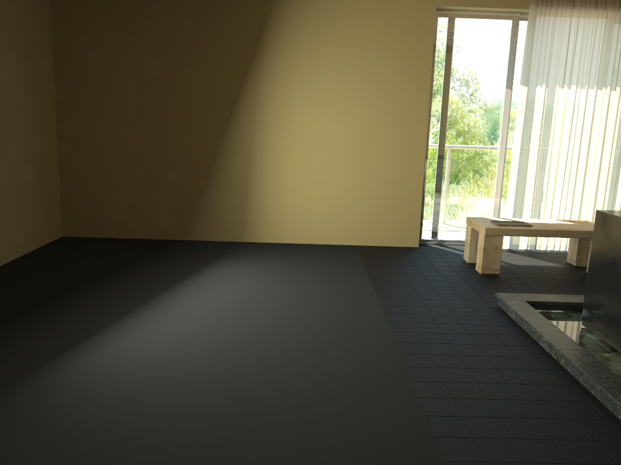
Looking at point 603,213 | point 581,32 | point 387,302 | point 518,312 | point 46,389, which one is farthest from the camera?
point 581,32

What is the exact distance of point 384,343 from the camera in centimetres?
302

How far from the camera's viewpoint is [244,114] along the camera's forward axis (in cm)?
517

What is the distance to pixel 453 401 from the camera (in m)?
2.41

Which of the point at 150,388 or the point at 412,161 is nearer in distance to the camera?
the point at 150,388

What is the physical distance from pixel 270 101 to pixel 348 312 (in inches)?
97.9

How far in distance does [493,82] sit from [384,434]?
417 centimetres

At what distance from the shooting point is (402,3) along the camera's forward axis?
500 centimetres

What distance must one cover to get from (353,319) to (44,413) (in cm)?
180

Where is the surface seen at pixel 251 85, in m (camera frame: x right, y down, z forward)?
(-0.56, -1.32, 5.12)

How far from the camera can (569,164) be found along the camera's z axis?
527cm

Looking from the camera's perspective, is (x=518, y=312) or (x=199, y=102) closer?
(x=518, y=312)

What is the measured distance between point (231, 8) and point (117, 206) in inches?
86.6

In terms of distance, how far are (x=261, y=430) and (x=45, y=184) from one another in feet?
12.6

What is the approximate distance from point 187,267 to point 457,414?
2.72 metres

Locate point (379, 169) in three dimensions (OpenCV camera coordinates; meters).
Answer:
(0.68, -0.54, 5.29)

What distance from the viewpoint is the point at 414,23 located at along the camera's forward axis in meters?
5.04

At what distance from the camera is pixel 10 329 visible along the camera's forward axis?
3.04m

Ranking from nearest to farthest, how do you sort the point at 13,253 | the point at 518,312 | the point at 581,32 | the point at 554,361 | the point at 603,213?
1. the point at 554,361
2. the point at 603,213
3. the point at 518,312
4. the point at 13,253
5. the point at 581,32

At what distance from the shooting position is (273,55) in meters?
5.08

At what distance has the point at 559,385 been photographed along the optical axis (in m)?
2.60

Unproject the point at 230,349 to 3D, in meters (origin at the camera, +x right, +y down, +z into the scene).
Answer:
(-0.43, 0.67, 2.88)

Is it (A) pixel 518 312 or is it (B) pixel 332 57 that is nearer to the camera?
(A) pixel 518 312
